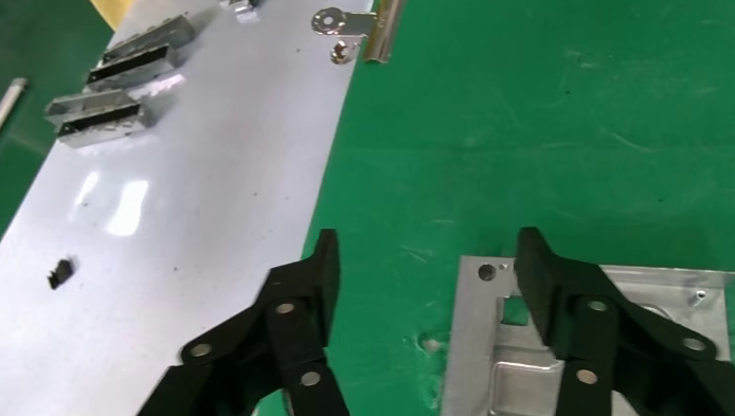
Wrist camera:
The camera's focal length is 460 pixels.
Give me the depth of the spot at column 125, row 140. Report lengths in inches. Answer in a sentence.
It's roughly 22.7 inches from the lens.
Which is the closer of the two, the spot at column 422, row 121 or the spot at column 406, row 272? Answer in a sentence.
The closer one is the spot at column 406, row 272.
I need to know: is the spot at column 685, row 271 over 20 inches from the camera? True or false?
False.
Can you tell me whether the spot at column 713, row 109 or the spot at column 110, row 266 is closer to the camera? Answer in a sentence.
It looks like the spot at column 713, row 109 is nearer.
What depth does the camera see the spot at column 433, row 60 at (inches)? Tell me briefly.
Looks like 11.9 inches.
